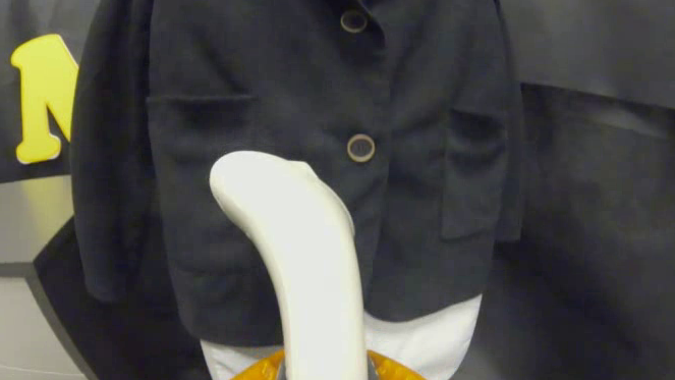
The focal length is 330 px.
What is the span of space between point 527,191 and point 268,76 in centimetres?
45.2

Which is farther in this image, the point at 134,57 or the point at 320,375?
the point at 134,57

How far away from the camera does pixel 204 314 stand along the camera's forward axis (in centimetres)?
26.5

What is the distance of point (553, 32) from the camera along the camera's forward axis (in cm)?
36.8

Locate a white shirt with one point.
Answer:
[431,340]

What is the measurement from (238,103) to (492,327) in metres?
0.66

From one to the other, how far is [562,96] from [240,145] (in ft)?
1.51

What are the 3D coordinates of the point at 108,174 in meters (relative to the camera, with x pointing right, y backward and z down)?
(-0.213, -0.252, -0.023)

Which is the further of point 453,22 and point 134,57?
point 453,22

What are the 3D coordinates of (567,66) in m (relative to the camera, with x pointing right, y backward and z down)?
(0.346, -0.369, -0.227)

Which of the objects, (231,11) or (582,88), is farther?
(582,88)

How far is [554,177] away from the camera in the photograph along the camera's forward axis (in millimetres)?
436

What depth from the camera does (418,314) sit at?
0.34 meters

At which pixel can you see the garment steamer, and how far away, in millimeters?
[307,300], 107 millimeters

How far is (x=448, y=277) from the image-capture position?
340mm

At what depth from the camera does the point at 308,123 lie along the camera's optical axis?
0.853ft

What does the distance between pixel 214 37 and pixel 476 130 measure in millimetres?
264

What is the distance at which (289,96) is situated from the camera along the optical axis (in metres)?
0.25

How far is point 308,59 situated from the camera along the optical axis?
0.25 m
